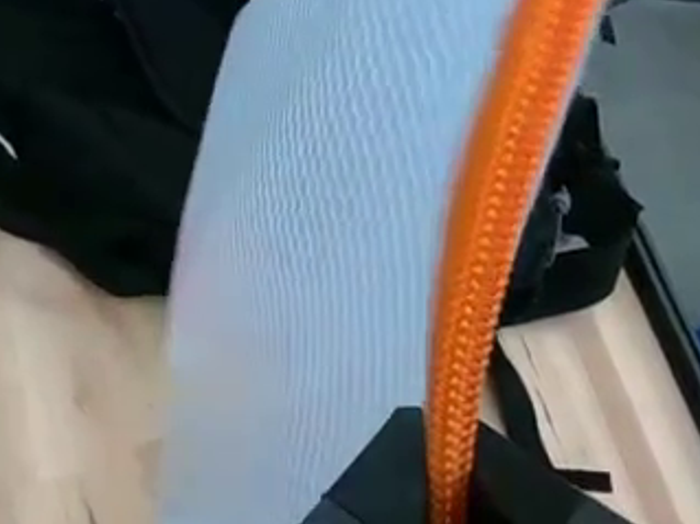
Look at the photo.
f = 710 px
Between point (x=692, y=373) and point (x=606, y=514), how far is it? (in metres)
Roughly 0.529 m

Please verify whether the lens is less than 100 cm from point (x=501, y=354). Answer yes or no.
Yes

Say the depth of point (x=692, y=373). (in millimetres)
Roughly 537 mm

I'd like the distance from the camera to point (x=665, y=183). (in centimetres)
Roughly 219.0 cm

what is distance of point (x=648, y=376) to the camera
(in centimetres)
Roughly 53.5 cm

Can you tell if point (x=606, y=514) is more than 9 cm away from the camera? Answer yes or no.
No

